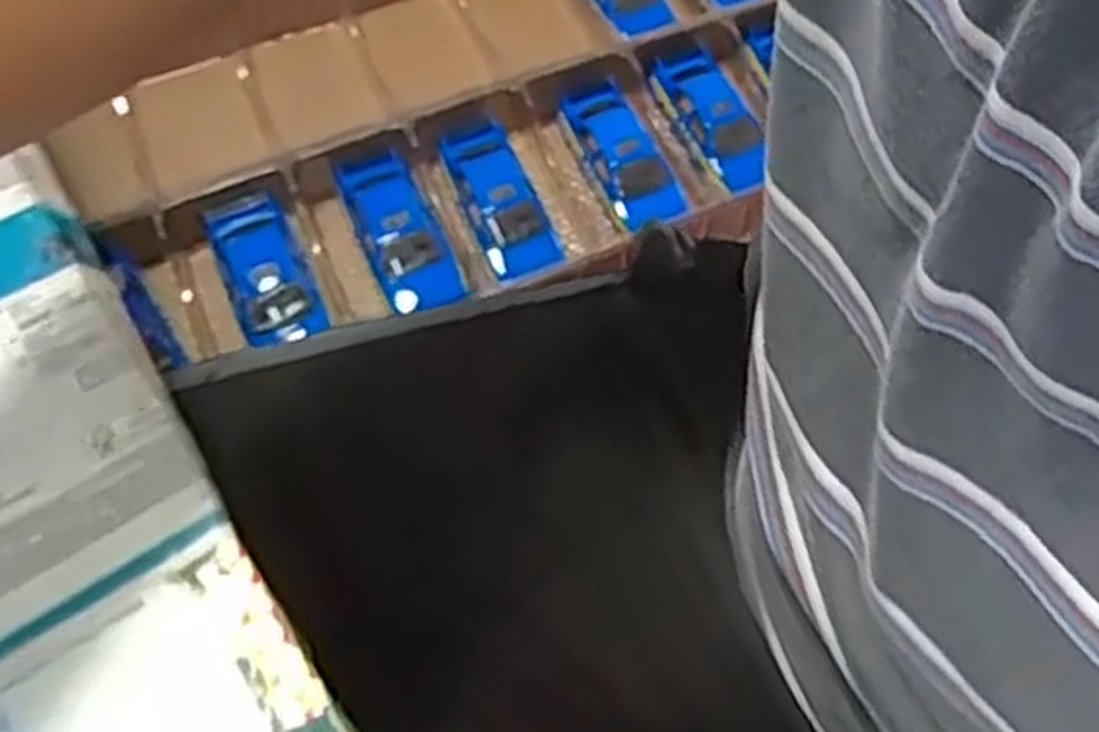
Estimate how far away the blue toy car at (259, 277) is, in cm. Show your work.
Edges: (240, 196), (294, 341)
Real size ≈ 9.5 cm
Size in pixels = √((294 − 240)² + (341 − 196)²) = 155 px
Focal length ≈ 1170 px
Distance = focal length × real size / size in pixels = 1170 × 9.5 / 155 = 71.7 cm
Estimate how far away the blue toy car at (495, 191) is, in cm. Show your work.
Edges: (456, 127), (531, 276)
Real size ≈ 10.8 cm
Size in pixels = √((531 − 456)² + (276 − 127)²) = 167 px
Distance = focal length × real size / size in pixels = 1170 × 10.8 / 167 = 75.7 cm
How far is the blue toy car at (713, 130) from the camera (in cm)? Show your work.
Edges: (668, 53), (758, 189)
Real size ≈ 11.3 cm
Size in pixels = √((758 − 668)² + (189 − 53)²) = 163 px
Distance = focal length × real size / size in pixels = 1170 × 11.3 / 163 = 81.1 cm
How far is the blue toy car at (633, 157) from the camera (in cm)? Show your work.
Edges: (577, 86), (663, 223)
Real size ≈ 10.8 cm
Size in pixels = √((663 − 577)² + (223 − 86)²) = 162 px
Distance = focal length × real size / size in pixels = 1170 × 10.8 / 162 = 78.0 cm
